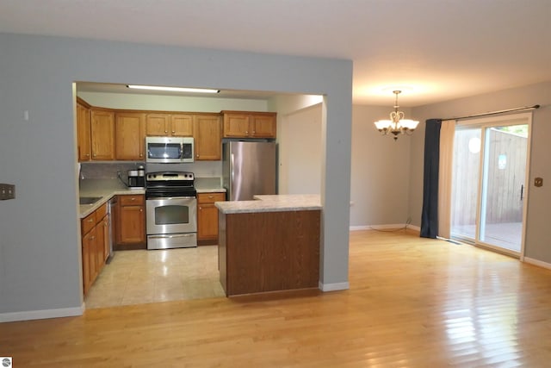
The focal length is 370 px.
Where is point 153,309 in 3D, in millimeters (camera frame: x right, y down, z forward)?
(-1128, 1164, 3473)

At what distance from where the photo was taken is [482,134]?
5.90m

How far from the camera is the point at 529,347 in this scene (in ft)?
9.25

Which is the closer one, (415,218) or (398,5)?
(398,5)

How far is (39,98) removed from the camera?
10.3 feet

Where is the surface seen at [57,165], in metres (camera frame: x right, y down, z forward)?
(-1.87, -0.16, 3.22)

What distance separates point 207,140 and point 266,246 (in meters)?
2.93

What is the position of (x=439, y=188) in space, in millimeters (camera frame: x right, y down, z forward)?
(2857, 75, 6531)

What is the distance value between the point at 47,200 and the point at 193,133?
124 inches

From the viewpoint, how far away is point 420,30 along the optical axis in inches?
114

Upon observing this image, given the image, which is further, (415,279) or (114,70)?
(415,279)

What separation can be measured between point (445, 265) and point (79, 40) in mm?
4863

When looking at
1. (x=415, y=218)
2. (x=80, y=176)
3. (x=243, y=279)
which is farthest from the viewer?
(x=415, y=218)

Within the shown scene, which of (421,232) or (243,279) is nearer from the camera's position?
(243,279)

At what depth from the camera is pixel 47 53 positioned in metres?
3.13

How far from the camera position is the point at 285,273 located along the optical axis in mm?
3951

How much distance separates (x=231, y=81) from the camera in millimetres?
3562

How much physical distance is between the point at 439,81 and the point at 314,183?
2669mm

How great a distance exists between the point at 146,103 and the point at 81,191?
1.73m

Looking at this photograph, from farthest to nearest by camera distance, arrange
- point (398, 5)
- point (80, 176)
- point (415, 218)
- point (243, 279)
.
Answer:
point (415, 218) → point (80, 176) → point (243, 279) → point (398, 5)

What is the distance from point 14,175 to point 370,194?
5.78m

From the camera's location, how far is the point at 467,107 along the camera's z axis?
602 centimetres

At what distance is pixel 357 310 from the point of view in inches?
137
